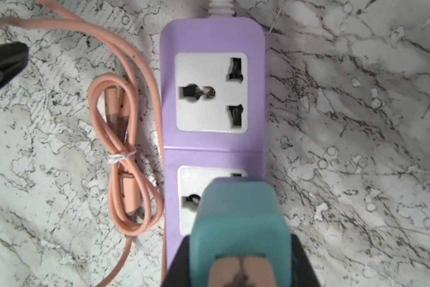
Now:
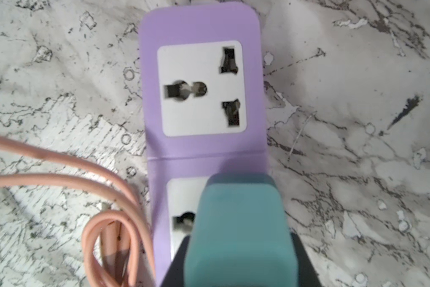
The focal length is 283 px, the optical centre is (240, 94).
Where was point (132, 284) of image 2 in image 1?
[131, 143]
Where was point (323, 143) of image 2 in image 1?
[301, 22]
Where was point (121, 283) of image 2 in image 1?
[122, 140]
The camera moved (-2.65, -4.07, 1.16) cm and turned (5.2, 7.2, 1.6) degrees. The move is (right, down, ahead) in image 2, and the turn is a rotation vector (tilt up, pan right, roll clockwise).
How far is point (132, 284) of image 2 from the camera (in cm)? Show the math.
In image 1: (131, 143)
Lens distortion: small, but non-square pixels can throw off triangulation
Estimated depth ≈ 12.6 cm
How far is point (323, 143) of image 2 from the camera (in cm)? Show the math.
In image 1: (301, 22)
Lens distortion: small, but non-square pixels can throw off triangulation
Estimated depth ≈ 12.8 cm
